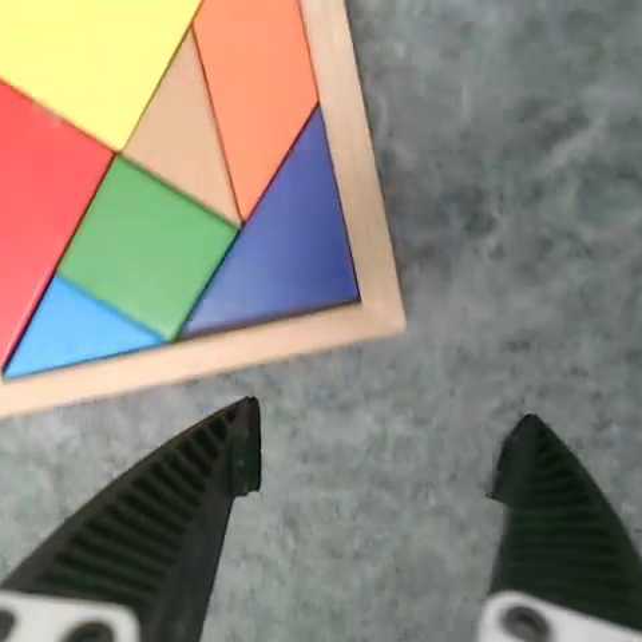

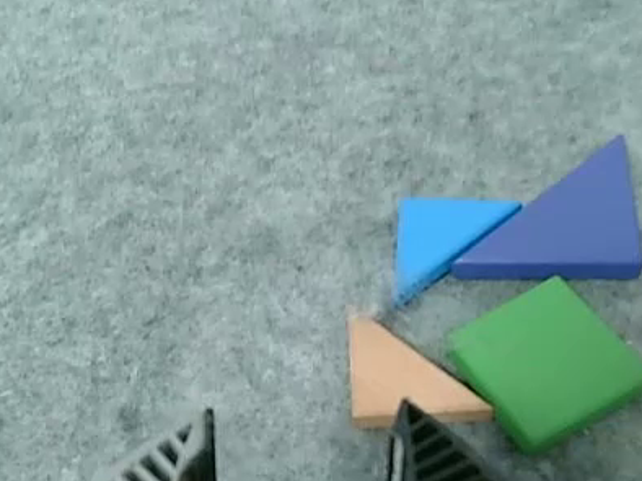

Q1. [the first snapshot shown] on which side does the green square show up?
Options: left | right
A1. left

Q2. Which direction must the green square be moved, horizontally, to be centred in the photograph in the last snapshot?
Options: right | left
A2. left

